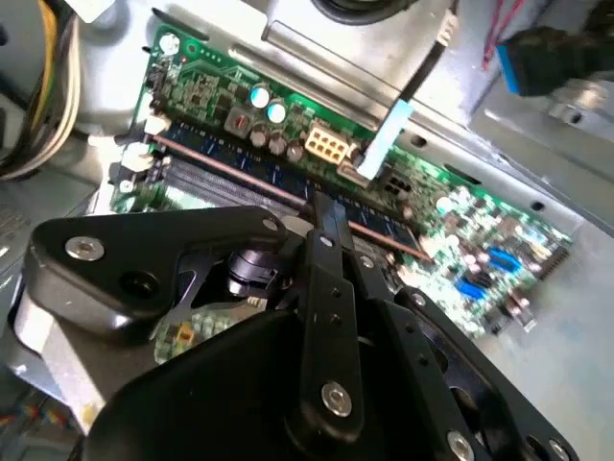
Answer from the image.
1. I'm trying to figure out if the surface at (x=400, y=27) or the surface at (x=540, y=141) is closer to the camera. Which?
surface at (x=540, y=141)
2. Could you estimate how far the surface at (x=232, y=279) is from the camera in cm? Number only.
10.7
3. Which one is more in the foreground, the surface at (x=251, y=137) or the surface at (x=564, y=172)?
surface at (x=564, y=172)
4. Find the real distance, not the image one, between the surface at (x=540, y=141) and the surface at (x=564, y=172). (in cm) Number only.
2.0
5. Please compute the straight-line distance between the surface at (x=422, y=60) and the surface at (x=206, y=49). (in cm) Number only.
10.1
